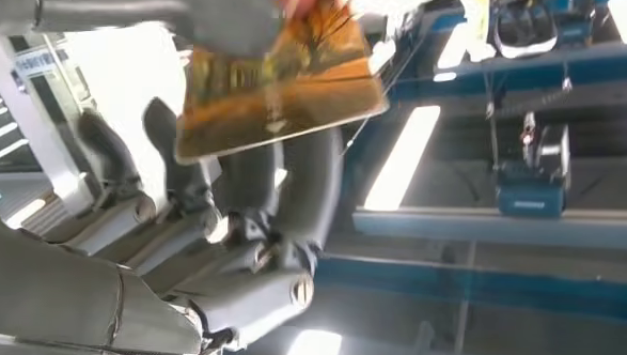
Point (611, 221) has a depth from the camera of two hundred twenty-two centimetres.
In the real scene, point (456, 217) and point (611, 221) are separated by sixty-seven centimetres, point to point.
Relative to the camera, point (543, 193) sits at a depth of two hundred ten centimetres.
